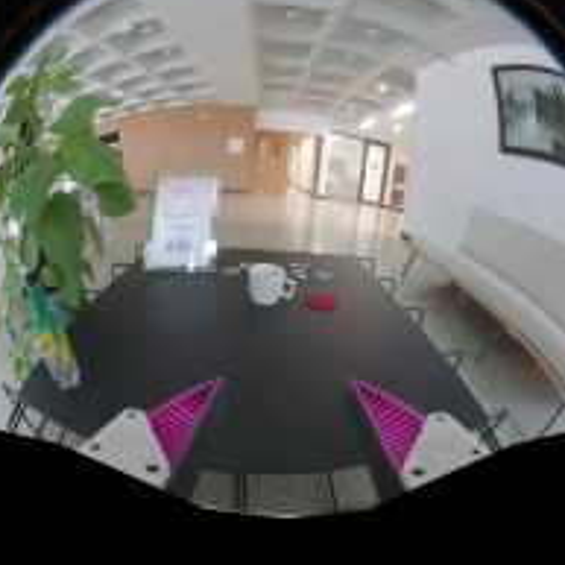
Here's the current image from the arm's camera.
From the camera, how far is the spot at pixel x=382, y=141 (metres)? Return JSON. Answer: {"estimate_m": 6.645}
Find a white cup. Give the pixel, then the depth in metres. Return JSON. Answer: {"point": [267, 285], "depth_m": 0.621}
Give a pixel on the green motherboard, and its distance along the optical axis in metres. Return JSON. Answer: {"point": null, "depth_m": null}
